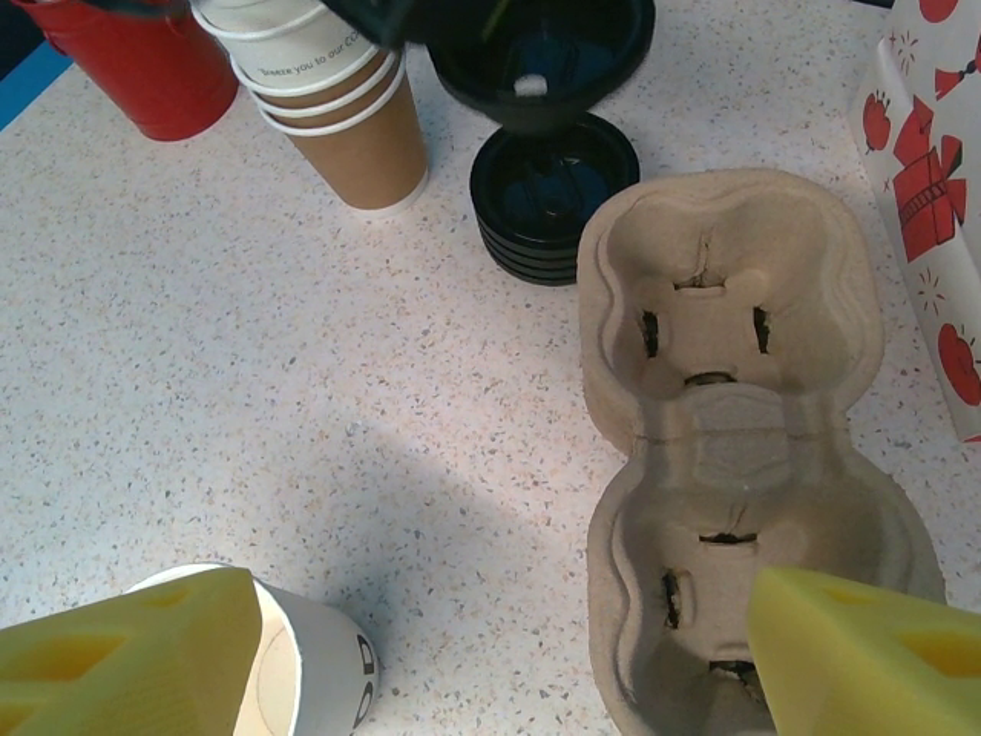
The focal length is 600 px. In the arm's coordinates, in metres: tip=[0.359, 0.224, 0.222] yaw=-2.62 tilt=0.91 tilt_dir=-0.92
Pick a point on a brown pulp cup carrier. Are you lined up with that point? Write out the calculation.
Brown pulp cup carrier: at (736, 430)
Where the gripper would land if lowered straight down: (572, 636)
Gap right in the image ≈ 0.064 m
Gap up in the image ≈ 0.061 m
Image right, in the arm's axes = (cos(yaw), sin(yaw)) = (cos(-2.62), sin(-2.62)) = (-0.867, -0.498)
Image up, in the arm's axes = (-sin(yaw), cos(yaw)) = (0.498, -0.867)
Move = gap right × image right + gap up × image up = 0.064 × (-0.867, -0.498) + 0.061 × (0.498, -0.867) = (-0.025, -0.085) m
Target = tip + move = (0.359, 0.224) + (-0.025, -0.085) = (0.334, 0.139) m
Length of the move = √((-0.025)² + (-0.085)²) = 0.089 m
Lined up (within 0.02 m)? 0.089 ≥ 0.02, so no
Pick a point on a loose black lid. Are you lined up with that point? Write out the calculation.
Loose black lid: at (537, 45)
Where the gripper would land if lowered straight down: (572, 636)
Gap right in the image ≈ 0.006 m (measured parallel to the ground, though from here the point appears left of the landing spot)
Gap up in the image ≈ 0.237 m
Image right, in the arm's axes = (cos(yaw), sin(yaw)) = (cos(-2.62), sin(-2.62)) = (-0.867, -0.498)
Image up, in the arm's axes = (-sin(yaw), cos(yaw)) = (0.498, -0.867)
Move = gap right × image right + gap up × image up = 0.006 × (-0.867, -0.498) + 0.237 × (0.498, -0.867) = (0.113, -0.208) m
Target = tip + move = (0.359, 0.224) + (0.113, -0.208) = (0.472, 0.016) m
Length of the move = √(0.113² + (-0.208)²) = 0.237 m
Lined up (within 0.02 m)? 0.237 ≥ 0.02, so no
